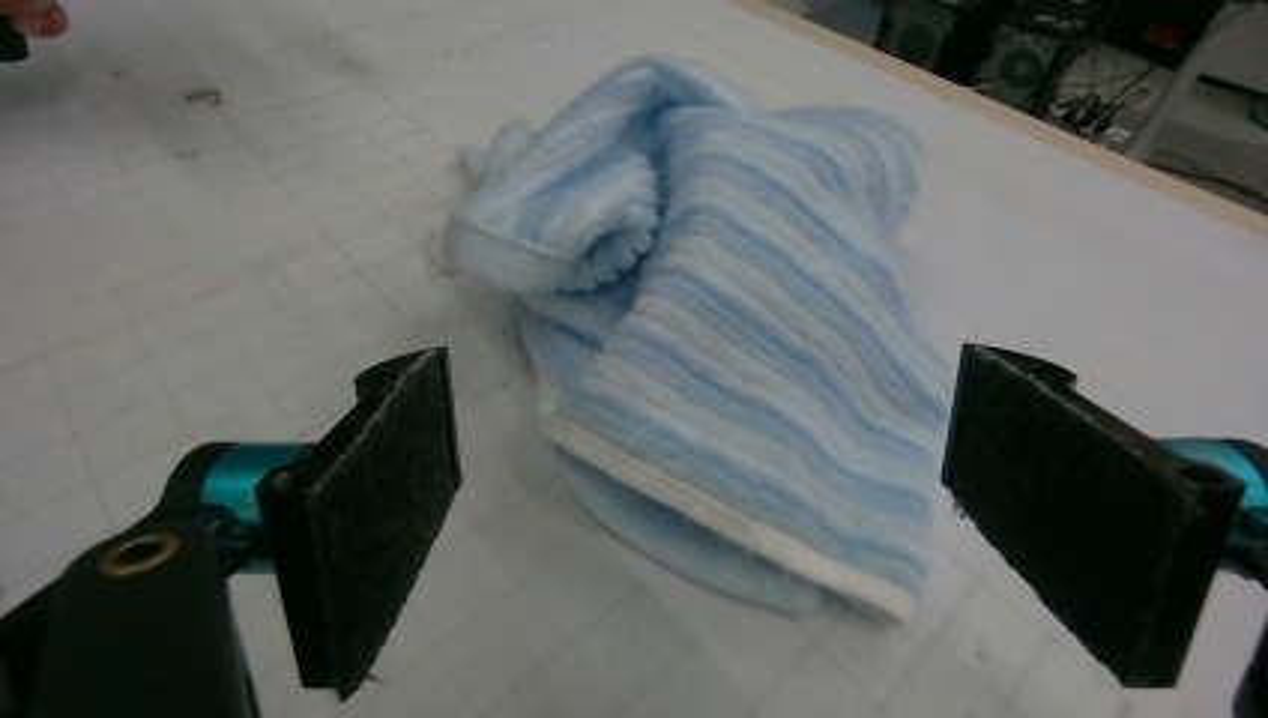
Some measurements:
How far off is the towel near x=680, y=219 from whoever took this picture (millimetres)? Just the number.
171
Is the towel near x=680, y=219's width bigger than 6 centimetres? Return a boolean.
true
